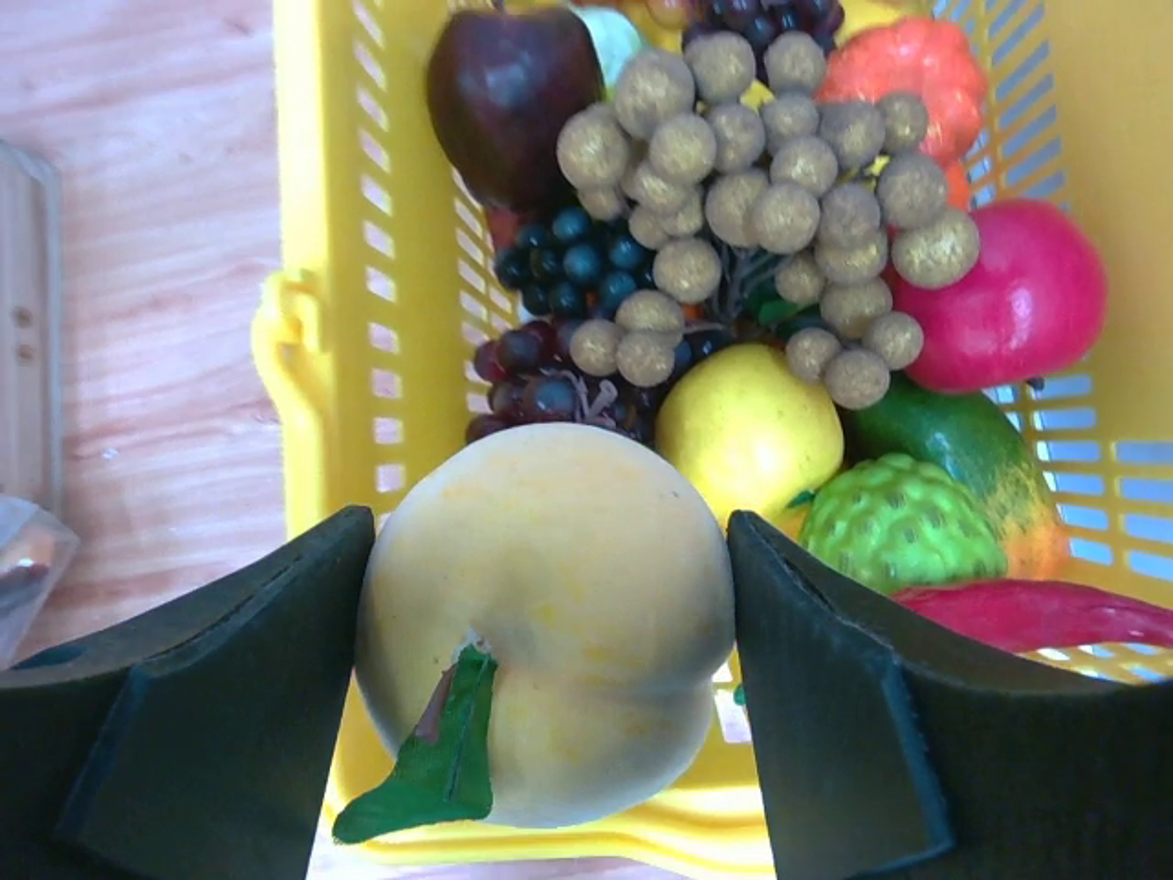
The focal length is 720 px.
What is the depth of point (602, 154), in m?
0.256
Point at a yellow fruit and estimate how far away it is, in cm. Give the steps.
Position in the image: (752, 431)
Opposite edges: (696, 365), (802, 492)
Span in the image = √((802 - 696)² + (492 - 365)²) = 165 px
Physical span ≈ 6.8 cm
Depth = focal length × physical span / span in the image = 720 × 6.8 / 165 = 29.7 cm
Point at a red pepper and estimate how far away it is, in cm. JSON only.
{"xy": [1012, 615], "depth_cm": 22.8}
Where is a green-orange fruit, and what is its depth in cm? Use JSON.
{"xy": [959, 431], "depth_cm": 31.3}
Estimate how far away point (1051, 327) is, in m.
0.257
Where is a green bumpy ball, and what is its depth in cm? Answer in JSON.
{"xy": [893, 523], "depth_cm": 26.5}
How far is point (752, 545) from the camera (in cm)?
12.7
